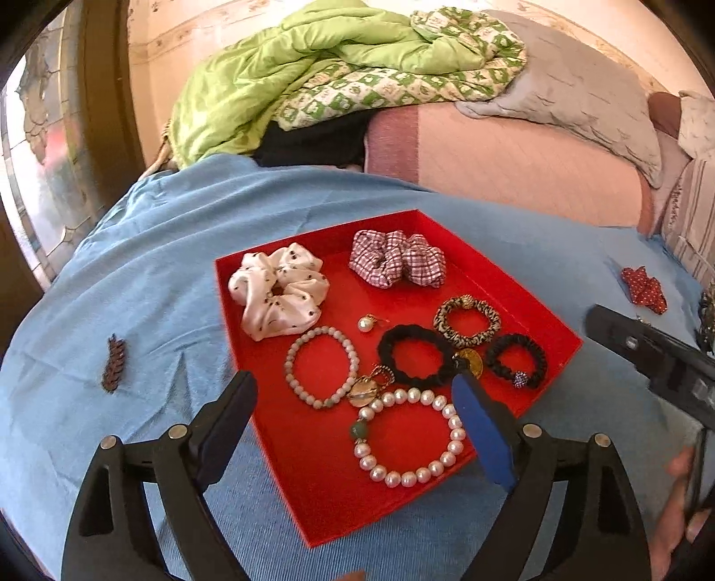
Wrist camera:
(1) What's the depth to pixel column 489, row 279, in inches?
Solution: Around 9.7 inches
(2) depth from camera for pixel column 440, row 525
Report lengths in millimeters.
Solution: Around 112 millimeters
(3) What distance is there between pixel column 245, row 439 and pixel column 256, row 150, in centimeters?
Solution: Around 56.1 centimeters
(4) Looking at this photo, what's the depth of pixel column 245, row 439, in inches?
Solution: Around 5.9 inches
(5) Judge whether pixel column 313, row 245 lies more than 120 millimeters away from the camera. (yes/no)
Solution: Yes
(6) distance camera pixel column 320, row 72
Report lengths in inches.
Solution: Around 17.1 inches
